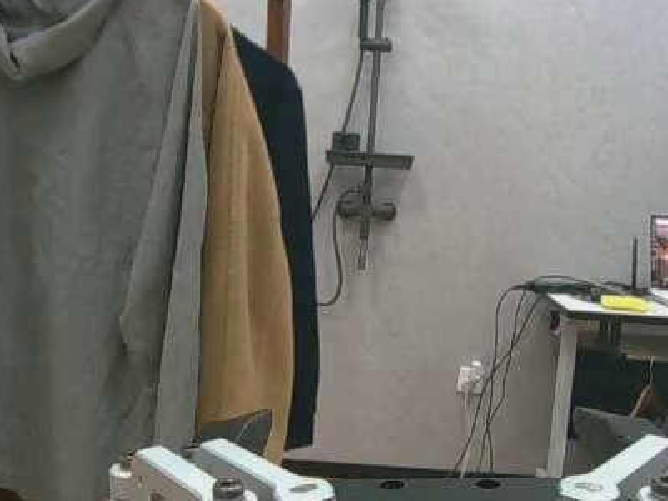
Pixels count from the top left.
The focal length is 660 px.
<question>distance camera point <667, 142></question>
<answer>Close to 2.12 m.</answer>
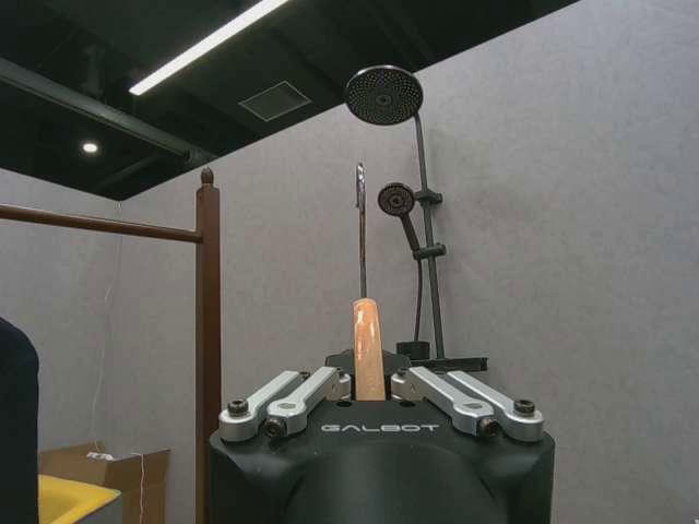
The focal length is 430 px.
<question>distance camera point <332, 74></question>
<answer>Close to 4.31 m.</answer>
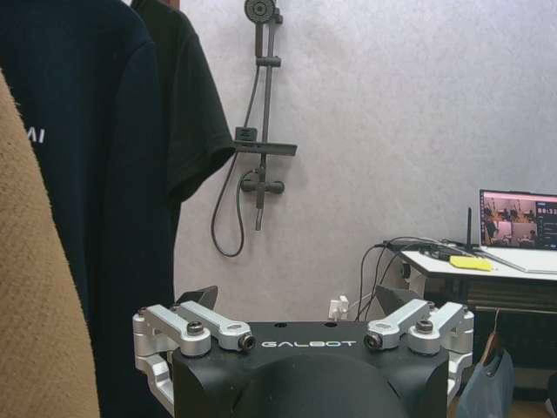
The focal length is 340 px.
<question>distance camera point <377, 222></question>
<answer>Close to 1.59 m.</answer>
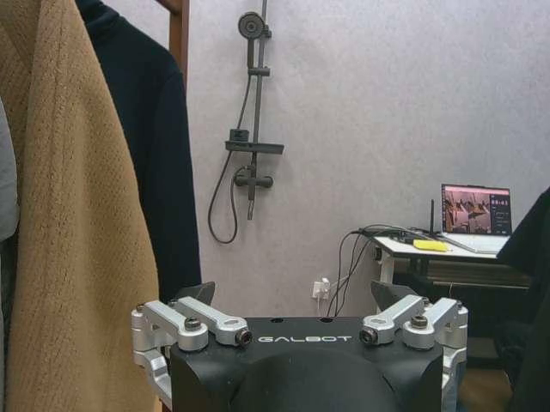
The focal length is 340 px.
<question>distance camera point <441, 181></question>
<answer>Close to 1.76 m.</answer>
